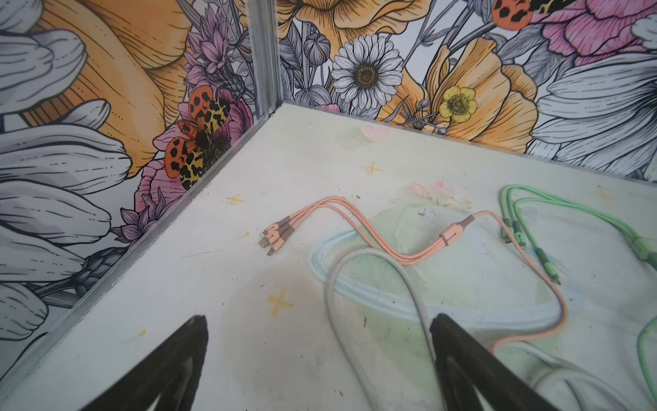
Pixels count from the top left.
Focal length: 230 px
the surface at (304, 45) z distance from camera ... 0.429 metres
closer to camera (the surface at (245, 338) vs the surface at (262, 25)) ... The surface at (245, 338)
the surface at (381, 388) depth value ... 0.174 metres
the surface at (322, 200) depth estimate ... 0.290 metres
